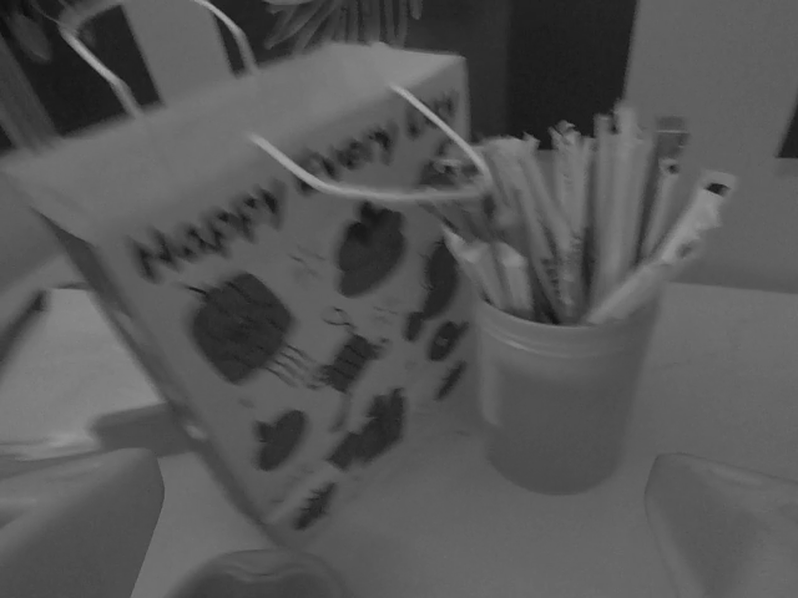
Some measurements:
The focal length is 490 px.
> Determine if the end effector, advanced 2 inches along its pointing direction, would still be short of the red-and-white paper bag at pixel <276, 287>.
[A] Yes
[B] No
A
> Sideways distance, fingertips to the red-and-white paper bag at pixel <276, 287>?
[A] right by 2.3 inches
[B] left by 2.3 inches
B
